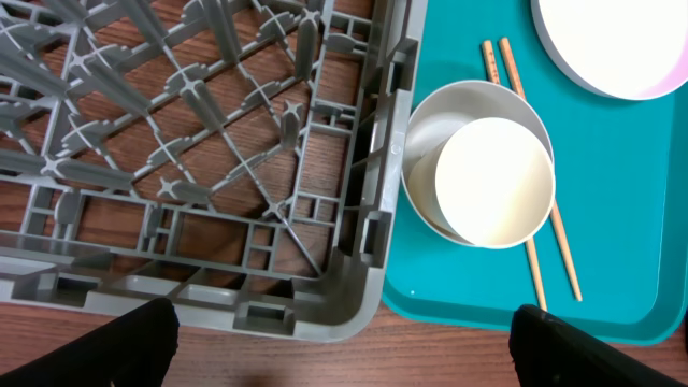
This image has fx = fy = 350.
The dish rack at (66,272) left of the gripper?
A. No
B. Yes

B. Yes

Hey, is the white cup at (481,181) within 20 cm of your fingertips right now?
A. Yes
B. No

A. Yes

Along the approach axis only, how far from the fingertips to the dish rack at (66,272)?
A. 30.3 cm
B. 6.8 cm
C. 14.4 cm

B. 6.8 cm

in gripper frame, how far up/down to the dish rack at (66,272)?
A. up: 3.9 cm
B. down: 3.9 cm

B. down: 3.9 cm

